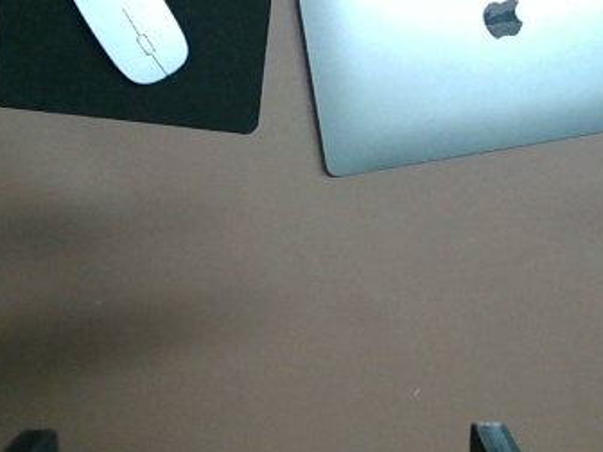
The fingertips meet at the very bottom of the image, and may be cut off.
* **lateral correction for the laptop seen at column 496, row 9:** right
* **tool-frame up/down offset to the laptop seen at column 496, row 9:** 16.0 centimeters up
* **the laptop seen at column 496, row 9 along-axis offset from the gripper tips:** 38.6 centimeters
